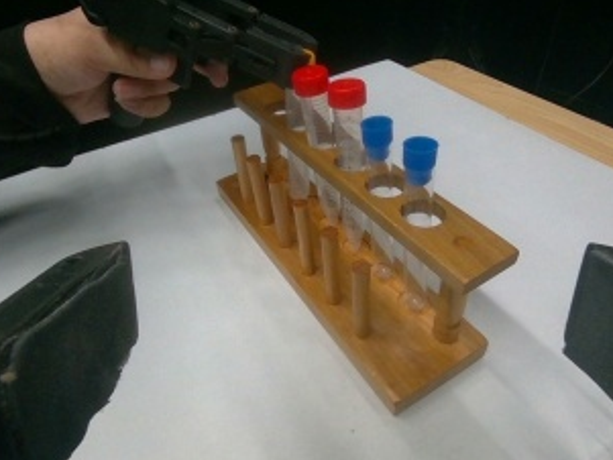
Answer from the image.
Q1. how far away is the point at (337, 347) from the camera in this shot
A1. around 26.9 cm

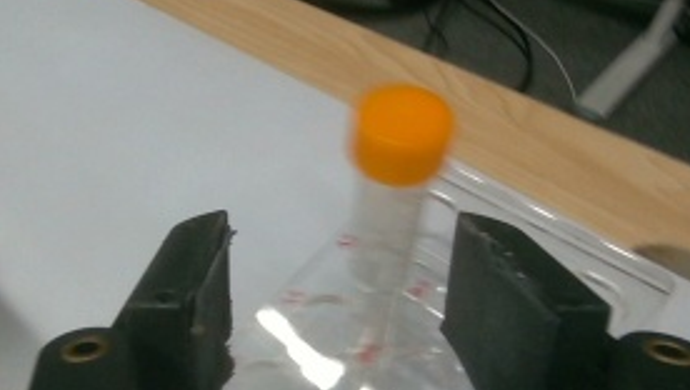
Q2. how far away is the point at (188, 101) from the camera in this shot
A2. around 30.5 cm

